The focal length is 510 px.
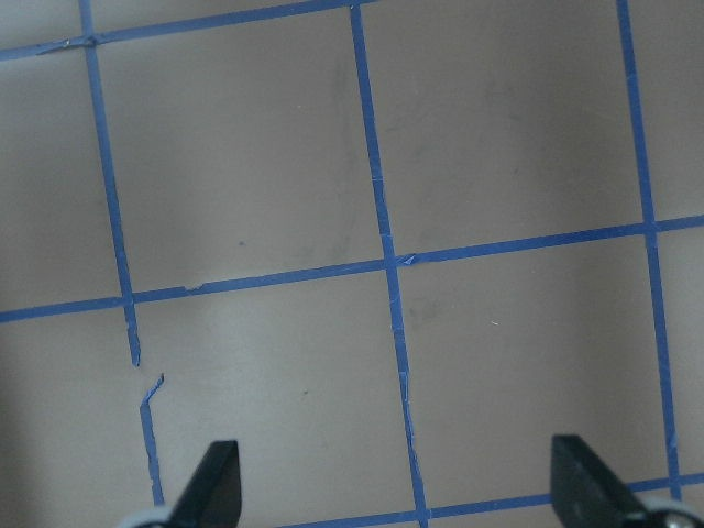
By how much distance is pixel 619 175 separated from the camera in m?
0.454

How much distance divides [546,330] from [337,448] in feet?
0.721

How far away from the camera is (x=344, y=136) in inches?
17.94

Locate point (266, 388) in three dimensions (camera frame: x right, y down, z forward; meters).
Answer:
(-0.080, 0.113, 0.471)

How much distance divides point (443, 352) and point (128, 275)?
296mm

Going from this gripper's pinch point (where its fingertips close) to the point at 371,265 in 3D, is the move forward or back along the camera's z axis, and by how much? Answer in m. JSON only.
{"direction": "forward", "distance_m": 0.302}

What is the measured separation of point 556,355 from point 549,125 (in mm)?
207

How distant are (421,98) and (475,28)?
7.7 centimetres

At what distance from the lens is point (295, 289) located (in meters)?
0.465

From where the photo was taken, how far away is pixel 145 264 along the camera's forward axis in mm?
465

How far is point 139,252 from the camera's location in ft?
1.525

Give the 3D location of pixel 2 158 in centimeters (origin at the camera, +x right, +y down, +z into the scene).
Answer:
(-31.8, -9.7, 46.1)

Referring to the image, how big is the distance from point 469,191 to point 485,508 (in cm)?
29.4

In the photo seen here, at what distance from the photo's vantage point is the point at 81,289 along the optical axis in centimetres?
46.7

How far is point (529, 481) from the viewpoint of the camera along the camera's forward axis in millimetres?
472

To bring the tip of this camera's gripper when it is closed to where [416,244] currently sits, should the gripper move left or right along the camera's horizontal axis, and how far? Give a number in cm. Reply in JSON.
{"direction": "right", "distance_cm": 4.4}

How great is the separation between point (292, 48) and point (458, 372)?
0.326 m

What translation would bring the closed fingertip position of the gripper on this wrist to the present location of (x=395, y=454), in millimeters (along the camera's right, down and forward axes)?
(27, 117, 312)

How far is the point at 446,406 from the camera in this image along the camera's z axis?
1.539ft

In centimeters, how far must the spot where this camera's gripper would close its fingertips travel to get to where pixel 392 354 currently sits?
30.8

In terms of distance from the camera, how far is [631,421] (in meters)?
0.467

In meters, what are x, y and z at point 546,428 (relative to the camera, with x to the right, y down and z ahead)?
(0.177, 0.150, 0.469)
